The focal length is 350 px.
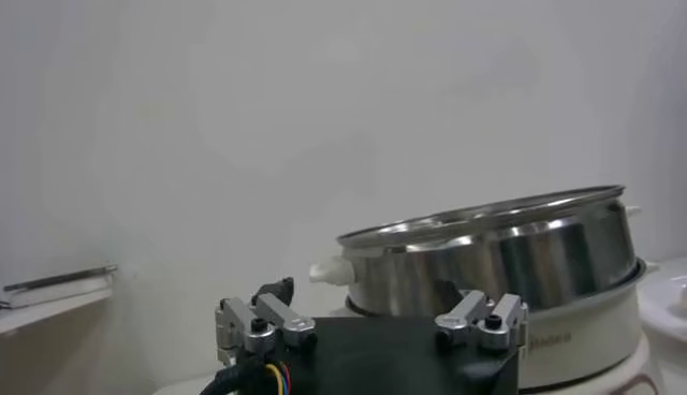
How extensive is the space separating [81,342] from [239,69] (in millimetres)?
622

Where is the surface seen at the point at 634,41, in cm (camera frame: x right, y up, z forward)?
(60.9, 33.7, 73.8)

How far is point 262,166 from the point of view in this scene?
0.695 meters

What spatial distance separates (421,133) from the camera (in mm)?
714

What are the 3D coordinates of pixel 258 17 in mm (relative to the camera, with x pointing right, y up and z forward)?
(-173, 356, 682)

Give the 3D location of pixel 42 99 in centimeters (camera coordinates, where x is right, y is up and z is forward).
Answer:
(-58.1, 19.3, 66.5)

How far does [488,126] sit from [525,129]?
7.9 centimetres

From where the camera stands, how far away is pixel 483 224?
0.258 m

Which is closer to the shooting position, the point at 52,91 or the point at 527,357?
the point at 527,357

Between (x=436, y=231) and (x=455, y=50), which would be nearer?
(x=436, y=231)

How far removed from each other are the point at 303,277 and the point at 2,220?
1.921 feet

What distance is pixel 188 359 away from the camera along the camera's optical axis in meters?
0.700

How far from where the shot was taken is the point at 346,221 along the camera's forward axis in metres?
0.711

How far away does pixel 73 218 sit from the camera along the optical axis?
0.677 metres

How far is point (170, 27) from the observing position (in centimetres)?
67.3

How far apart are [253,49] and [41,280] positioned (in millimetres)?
583

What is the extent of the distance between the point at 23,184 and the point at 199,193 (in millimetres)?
333

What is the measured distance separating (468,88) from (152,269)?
72.9 cm

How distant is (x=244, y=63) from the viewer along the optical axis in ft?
2.247

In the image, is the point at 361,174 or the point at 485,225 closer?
the point at 485,225

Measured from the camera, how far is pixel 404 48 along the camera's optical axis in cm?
70.4
